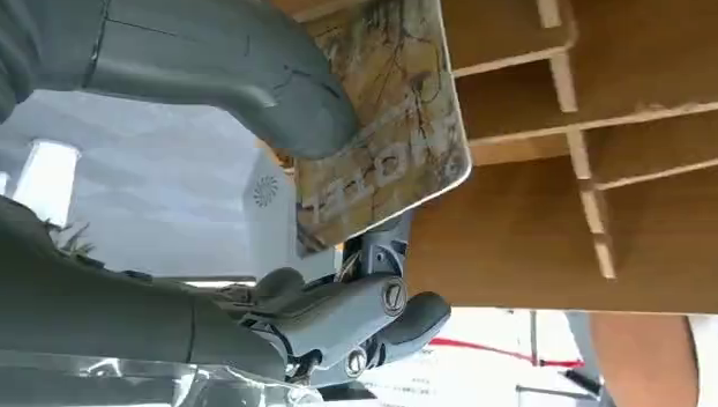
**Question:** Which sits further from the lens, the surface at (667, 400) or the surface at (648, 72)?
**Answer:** surface at (667, 400)

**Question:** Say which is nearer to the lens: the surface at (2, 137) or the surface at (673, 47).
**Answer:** surface at (673, 47)

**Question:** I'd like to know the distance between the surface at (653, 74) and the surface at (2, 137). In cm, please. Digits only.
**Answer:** 314.6

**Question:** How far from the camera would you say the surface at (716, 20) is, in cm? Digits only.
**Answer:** 13.2

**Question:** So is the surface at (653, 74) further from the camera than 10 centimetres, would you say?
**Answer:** Yes.

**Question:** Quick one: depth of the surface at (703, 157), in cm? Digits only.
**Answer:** 14.3

